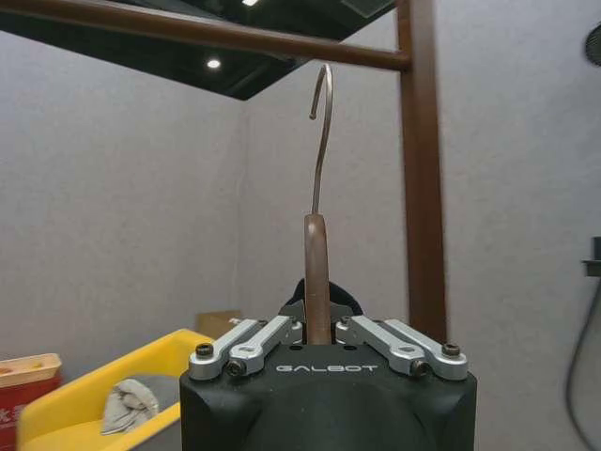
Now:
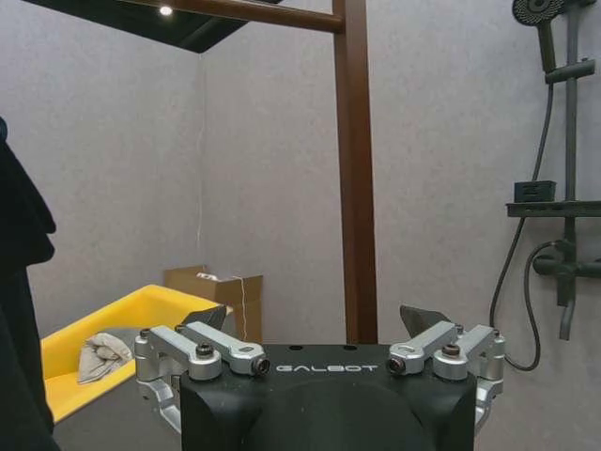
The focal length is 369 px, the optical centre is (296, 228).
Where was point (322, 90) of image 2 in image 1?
[367, 136]
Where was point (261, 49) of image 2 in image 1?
[305, 96]
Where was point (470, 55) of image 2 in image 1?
[530, 99]
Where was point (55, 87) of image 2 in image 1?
[107, 132]
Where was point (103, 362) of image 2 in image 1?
[129, 411]
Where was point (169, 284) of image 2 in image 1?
[201, 329]
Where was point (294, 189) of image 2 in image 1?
[335, 236]
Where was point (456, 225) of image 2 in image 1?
[519, 281]
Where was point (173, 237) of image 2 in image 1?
[208, 280]
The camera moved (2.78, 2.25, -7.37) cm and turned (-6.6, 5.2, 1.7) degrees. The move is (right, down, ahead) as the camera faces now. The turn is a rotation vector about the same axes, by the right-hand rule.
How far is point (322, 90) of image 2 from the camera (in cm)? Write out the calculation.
Same point in image 1: (367, 136)
Lens distortion: small
Without the rotation = (367, 136) rotated by (6.6, -5.2, -1.7) degrees = (331, 89)
Shift in x = 331 - 322 = 9 px, too small to triangulate
Depth by eye ≈ 149.6 cm
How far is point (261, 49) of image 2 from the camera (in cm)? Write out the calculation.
Same point in image 1: (305, 96)
Lens distortion: small
Without the rotation = (305, 96) rotated by (6.6, -5.2, -1.7) degrees = (266, 46)
Shift in x = 266 - 261 = 5 px, too small to triangulate
Depth by eye ≈ 166.1 cm
